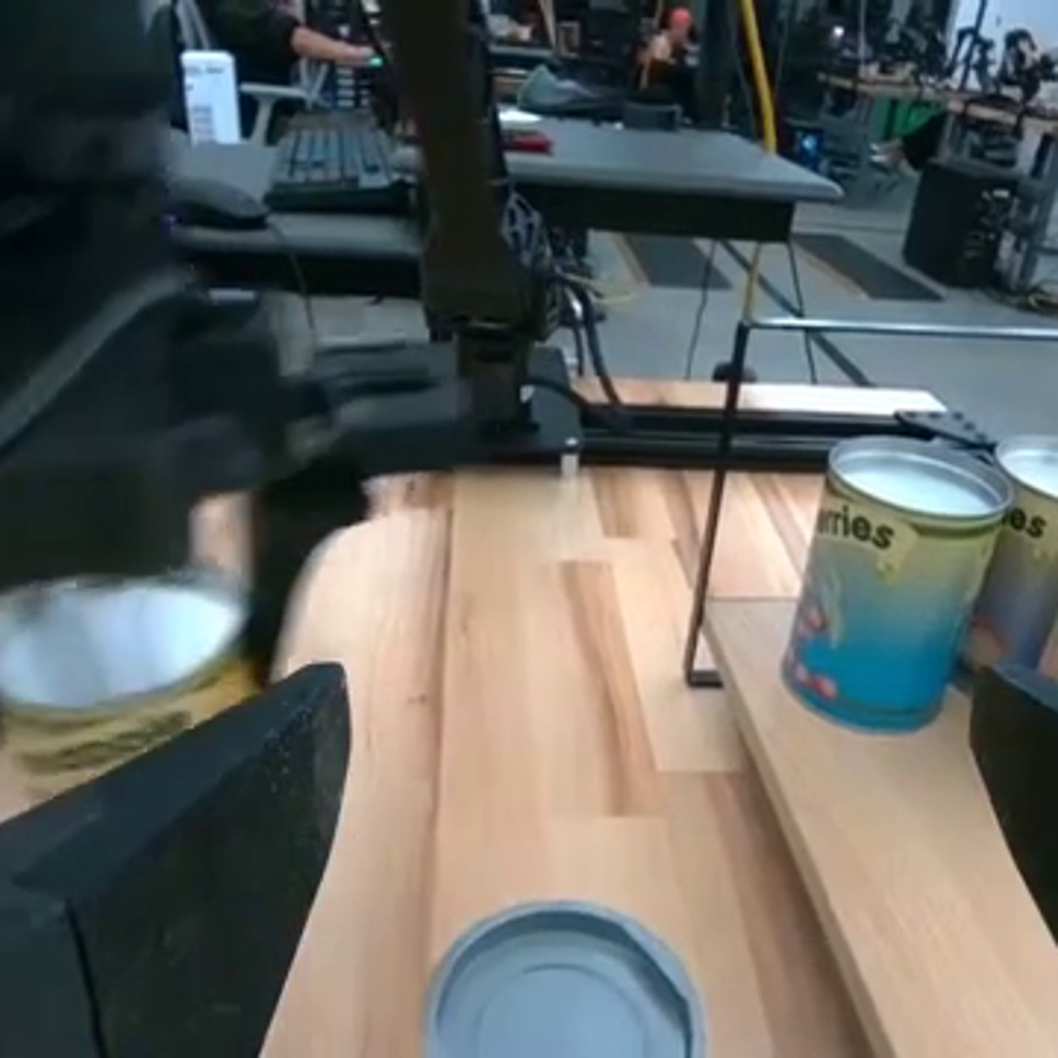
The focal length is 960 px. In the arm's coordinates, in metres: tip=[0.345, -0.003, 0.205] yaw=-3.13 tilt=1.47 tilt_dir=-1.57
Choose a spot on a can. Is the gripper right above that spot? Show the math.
Can: pixel (918, 501)
Going straight down, the gripper lands: below the picture
Gap right in the picture: about 0.116 m
Gap up in the picture: about 0.220 m
Picture right, in the arm's axes = (cos(yaw), sin(yaw)) = (cos(-3.13), sin(-3.13)) = (-1.000, -0.012)
Picture up, in the arm's axes = (-sin(yaw), cos(yaw)) = (0.012, -1.000)
Move = gap right * picture right + gap up * picture up = 0.116 * (-1.000, -0.012) + 0.220 * (0.012, -1.000) = (-0.113, -0.221) m
Goal = tip + move = (0.345, -0.003) + (-0.113, -0.221) = (0.232, -0.224) m
Length of the move = sqrt((-0.113)^2 + (-0.221)^2) = 0.248 m
Lined up (within 0.02 m)? 0.248 >= 0.02, so no
